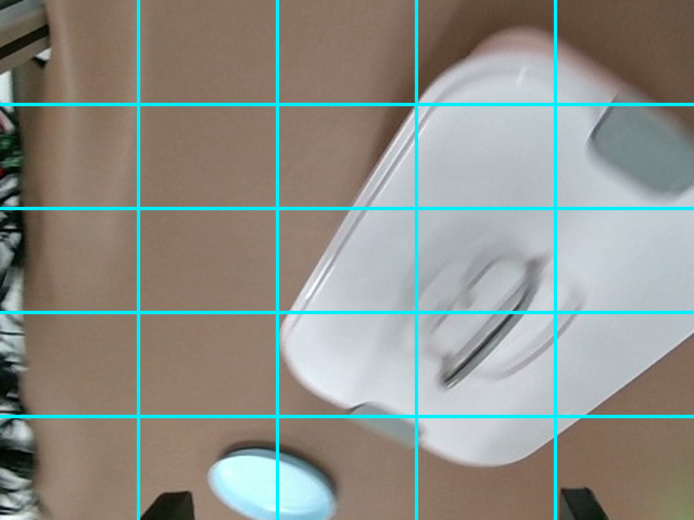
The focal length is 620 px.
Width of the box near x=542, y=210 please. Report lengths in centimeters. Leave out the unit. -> 23.8
